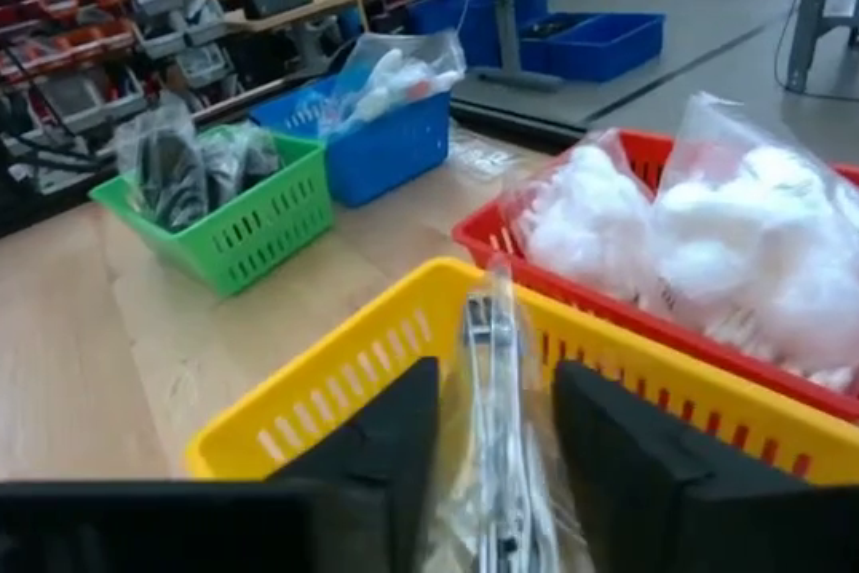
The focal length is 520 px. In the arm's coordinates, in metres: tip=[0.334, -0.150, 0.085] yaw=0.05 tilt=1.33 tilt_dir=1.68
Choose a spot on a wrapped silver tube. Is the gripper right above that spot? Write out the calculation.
Wrapped silver tube: pixel (492, 396)
Where the gripper would land: (492, 375)
Gap right in the picture ≈ 0.000 m
Gap up in the picture ≈ -0.004 m
Picture right, in the arm's axes = (cos(yaw), sin(yaw)) = (cos(0.05), sin(0.05)) = (0.999, 0.050)
Picture up, in the arm's axes = (-sin(yaw), cos(yaw)) = (-0.050, 0.999)
Move = gap right × picture right + gap up × picture up = 0.000 × (0.999, 0.050) + (-0.004) × (-0.050, 0.999) = (0.000, -0.004) m
Goal = tip + move = (0.334, -0.150) + (0.000, -0.004) = (0.334, -0.154) m
Length of the move = √(0.000² + (-0.004)²) = 0.004 m
Lined up (within 0.02 m)? 0.004 < 0.02, so yes
